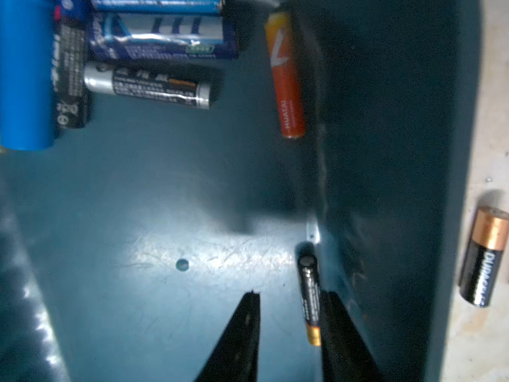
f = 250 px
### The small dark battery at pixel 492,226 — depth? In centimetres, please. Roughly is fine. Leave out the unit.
13

